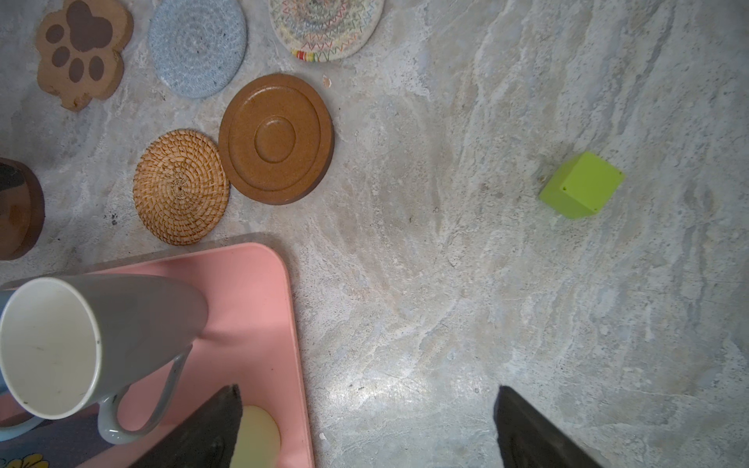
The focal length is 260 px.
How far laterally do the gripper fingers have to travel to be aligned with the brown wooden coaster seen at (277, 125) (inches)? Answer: 3.2 inches left.
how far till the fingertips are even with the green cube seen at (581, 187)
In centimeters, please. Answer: 11.4 centimeters.
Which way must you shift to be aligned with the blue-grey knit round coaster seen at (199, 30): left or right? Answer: Left.
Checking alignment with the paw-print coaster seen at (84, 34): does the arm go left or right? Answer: Left.
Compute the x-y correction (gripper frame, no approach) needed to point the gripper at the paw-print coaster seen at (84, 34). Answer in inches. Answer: 12.0 inches left, 6.0 inches up.
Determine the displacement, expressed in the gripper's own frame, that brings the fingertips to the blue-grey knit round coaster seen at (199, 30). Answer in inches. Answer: 6.5 inches left, 6.0 inches up, 10.2 inches forward.
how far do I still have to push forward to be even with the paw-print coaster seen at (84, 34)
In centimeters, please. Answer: 28.6 centimeters.
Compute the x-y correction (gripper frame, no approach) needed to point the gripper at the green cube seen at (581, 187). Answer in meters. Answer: 0.146 meters right, 0.042 meters up.
